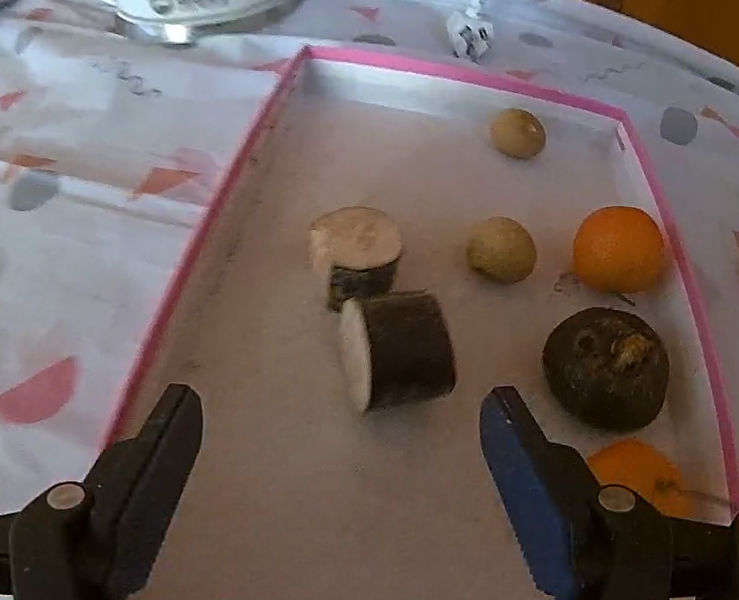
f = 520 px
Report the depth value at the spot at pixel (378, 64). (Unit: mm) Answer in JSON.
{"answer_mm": 259}
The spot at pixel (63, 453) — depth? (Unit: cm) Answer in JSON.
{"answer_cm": 14.5}
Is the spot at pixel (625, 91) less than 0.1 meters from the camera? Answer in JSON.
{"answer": false}
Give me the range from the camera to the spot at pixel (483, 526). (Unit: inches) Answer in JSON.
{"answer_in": 5.8}
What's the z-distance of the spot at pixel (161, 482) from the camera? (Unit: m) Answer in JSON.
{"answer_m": 0.084}
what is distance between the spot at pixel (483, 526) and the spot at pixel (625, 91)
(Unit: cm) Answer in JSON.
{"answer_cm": 33.5}
